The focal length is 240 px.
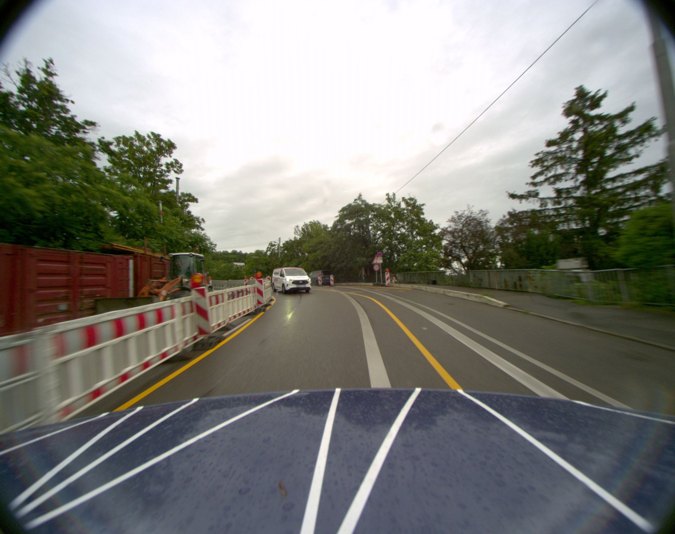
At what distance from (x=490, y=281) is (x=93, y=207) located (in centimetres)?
1814

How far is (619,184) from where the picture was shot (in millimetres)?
14350

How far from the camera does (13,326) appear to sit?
598cm

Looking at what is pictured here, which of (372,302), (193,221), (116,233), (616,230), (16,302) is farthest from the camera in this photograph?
(193,221)

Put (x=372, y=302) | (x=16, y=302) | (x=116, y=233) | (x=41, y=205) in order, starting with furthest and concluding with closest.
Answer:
(x=116, y=233)
(x=372, y=302)
(x=41, y=205)
(x=16, y=302)

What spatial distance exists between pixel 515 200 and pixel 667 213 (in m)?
12.9

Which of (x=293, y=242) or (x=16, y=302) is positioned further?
(x=293, y=242)

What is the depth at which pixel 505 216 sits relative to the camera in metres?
15.8

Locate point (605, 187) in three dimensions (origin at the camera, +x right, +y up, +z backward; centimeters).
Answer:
(1657, 506, -1471)

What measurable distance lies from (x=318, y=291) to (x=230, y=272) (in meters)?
60.2

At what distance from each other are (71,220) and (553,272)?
64.5ft

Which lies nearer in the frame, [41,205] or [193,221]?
[41,205]

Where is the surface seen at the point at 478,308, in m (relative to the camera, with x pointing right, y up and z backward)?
(5.05, -1.40, -8.56)

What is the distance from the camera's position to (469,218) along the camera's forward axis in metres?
14.3

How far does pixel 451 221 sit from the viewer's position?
14.9m

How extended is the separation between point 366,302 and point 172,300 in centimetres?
826

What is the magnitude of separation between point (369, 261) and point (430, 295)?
1329 centimetres

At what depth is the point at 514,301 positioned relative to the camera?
28.2 feet

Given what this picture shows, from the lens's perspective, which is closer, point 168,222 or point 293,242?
point 168,222

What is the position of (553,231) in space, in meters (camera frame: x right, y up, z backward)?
(13.27, 2.34, -14.64)

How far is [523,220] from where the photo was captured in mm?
15428

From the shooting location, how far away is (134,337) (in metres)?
3.42

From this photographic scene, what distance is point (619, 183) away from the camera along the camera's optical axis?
47.2 feet
